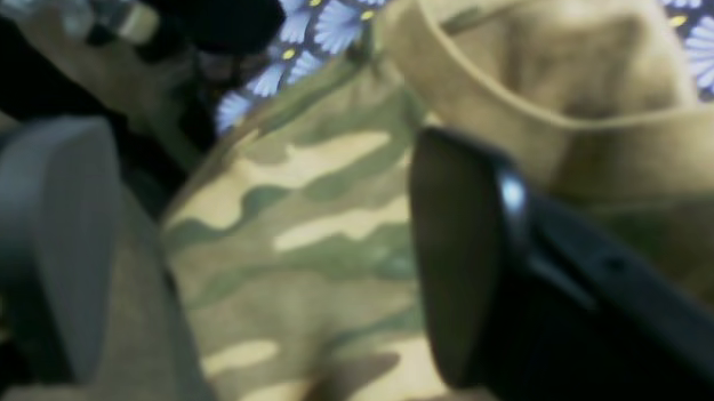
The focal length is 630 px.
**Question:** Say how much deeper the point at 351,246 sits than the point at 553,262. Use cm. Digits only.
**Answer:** 9.4

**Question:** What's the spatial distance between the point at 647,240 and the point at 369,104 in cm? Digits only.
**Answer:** 8.2

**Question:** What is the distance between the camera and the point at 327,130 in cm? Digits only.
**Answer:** 18.5

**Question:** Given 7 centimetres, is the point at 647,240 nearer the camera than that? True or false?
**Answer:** false

